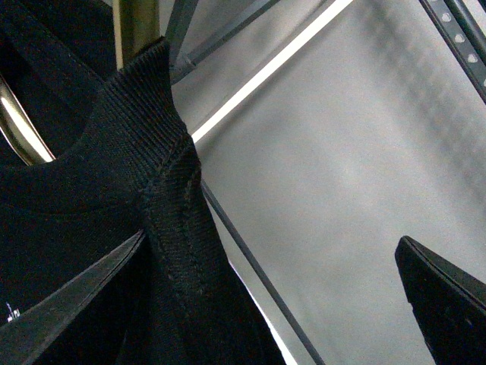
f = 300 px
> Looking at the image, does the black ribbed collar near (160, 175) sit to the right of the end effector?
No.
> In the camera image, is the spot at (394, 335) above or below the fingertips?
Below.
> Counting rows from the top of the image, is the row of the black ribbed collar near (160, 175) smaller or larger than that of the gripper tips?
Smaller.
